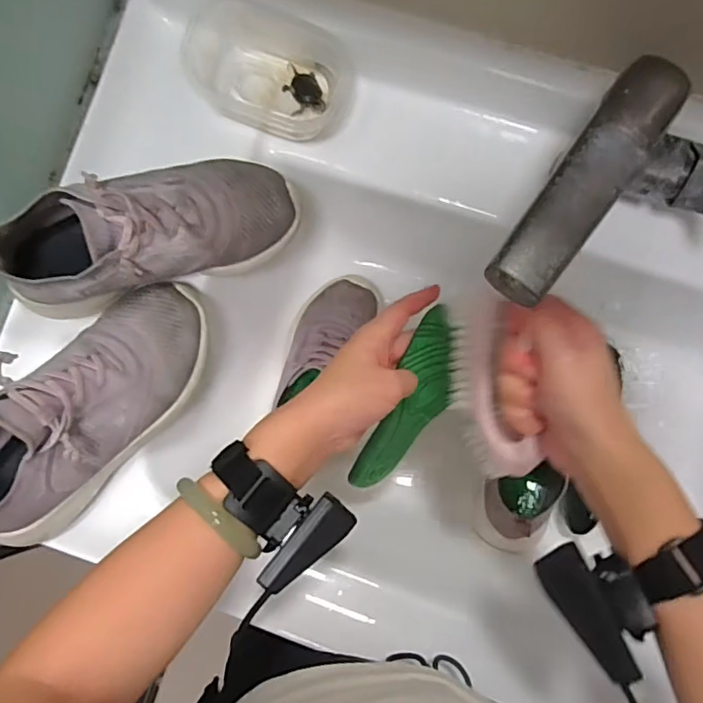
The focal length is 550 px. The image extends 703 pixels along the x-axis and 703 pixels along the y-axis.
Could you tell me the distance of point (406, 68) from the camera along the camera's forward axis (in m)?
0.493

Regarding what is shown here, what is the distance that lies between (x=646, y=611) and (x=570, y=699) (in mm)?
174

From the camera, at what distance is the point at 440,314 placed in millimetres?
427

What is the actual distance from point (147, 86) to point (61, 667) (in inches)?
17.45

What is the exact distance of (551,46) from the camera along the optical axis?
21.19 inches

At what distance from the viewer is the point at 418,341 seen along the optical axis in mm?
411

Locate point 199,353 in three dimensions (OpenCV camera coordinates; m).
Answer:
(-0.121, 0.002, 0.444)

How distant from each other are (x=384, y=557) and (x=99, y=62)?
49.2 cm

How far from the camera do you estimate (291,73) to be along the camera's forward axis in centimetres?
48.3

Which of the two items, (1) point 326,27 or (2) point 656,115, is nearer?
(2) point 656,115

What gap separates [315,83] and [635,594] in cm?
44.2

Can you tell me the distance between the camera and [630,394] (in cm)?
55.5

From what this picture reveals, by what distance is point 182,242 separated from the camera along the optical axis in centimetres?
41.8

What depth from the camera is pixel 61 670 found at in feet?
0.885

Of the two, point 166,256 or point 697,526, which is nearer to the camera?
point 697,526

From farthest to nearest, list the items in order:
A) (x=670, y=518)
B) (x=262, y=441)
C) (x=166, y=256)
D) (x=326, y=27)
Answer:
(x=326, y=27), (x=166, y=256), (x=262, y=441), (x=670, y=518)

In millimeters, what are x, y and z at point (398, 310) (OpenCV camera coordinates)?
(34, -29, 396)

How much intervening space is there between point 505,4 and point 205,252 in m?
0.373

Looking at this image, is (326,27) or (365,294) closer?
(326,27)

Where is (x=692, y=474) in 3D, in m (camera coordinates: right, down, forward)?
(0.333, 0.120, 0.530)

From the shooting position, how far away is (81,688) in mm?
268

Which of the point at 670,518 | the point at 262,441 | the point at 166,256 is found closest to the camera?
the point at 670,518

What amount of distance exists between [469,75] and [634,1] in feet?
0.490
